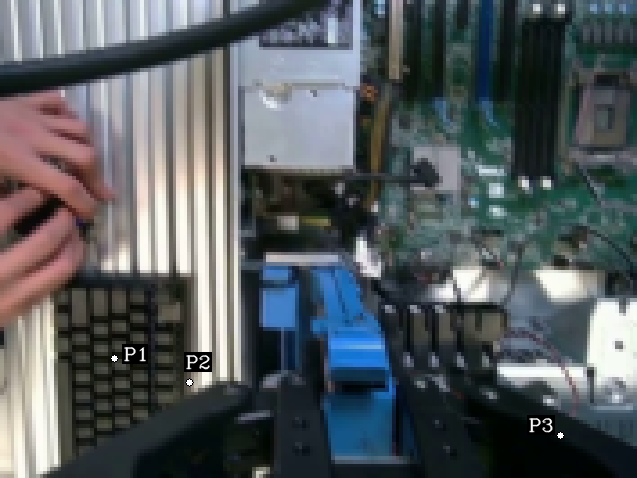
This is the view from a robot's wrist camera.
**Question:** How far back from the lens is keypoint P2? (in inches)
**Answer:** 15.8 inches

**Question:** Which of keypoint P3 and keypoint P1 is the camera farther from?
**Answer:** keypoint P1

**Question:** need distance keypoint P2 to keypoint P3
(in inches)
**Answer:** 15.0 inches

